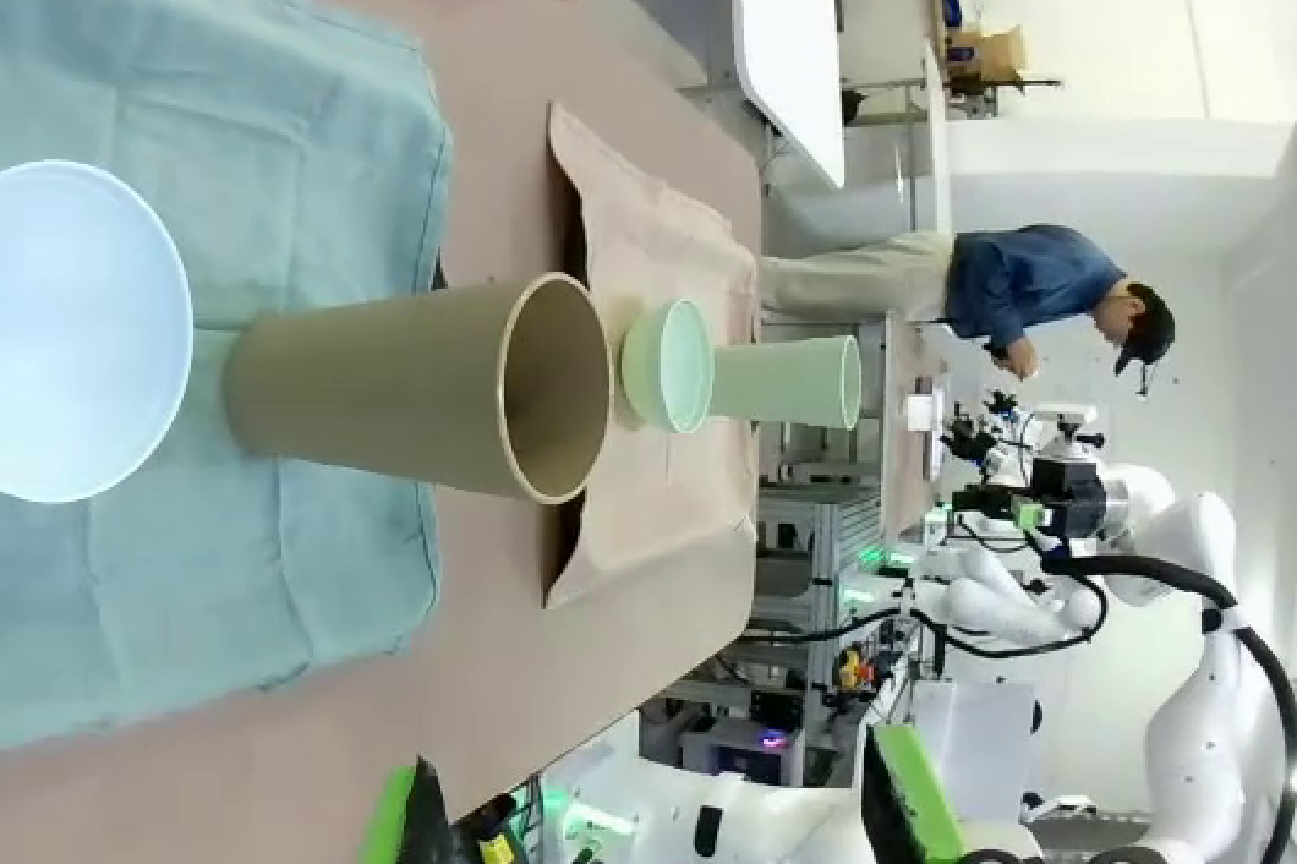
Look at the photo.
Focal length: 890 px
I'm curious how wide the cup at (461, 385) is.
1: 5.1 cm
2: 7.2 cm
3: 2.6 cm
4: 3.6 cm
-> 2: 7.2 cm
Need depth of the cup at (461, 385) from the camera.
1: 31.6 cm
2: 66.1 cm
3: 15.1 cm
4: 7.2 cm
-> 1: 31.6 cm
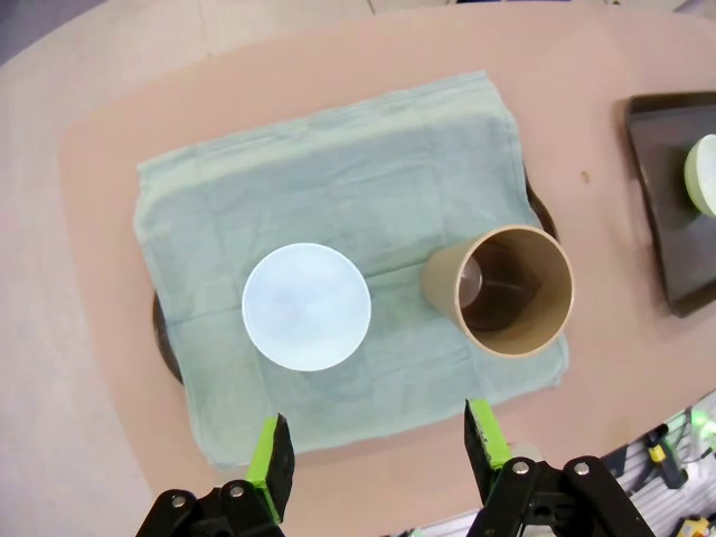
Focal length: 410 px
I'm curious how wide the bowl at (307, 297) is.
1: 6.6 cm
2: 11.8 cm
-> 2: 11.8 cm
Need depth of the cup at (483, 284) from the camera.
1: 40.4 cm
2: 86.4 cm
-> 1: 40.4 cm
